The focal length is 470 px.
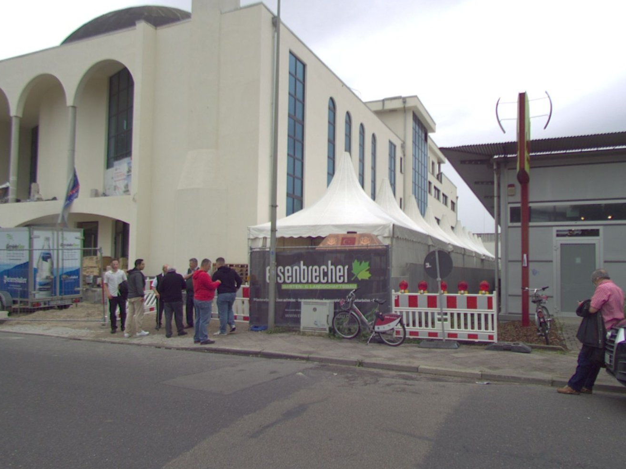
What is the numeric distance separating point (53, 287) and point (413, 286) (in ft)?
36.2

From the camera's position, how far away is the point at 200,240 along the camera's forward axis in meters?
18.8

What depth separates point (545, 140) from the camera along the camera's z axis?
1233 centimetres

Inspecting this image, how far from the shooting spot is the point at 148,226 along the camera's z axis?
68.2ft

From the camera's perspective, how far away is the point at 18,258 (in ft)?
46.8

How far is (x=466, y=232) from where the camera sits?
4506 centimetres

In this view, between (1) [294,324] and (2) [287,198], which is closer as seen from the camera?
(1) [294,324]

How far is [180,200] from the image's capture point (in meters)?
19.3

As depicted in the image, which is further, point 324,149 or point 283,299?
point 324,149

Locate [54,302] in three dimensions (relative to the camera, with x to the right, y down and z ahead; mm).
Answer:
(-7822, 2006, 14639)

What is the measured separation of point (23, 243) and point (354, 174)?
10.7m

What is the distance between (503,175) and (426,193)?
30.8 meters

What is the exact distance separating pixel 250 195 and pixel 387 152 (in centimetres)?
1861

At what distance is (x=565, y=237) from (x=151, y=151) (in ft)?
54.6

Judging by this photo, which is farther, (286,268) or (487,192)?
(487,192)

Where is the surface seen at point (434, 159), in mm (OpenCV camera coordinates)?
(14071, -8410, 54272)

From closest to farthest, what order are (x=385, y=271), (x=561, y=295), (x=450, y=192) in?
(x=385, y=271) < (x=561, y=295) < (x=450, y=192)

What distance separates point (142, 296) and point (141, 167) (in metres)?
11.0

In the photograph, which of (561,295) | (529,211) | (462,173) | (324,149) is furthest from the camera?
(324,149)

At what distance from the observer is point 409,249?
1564cm

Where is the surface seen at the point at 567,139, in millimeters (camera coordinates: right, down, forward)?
(7317, -2641, 13335)

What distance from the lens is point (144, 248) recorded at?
20.6 metres

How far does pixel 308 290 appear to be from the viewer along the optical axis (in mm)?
11031
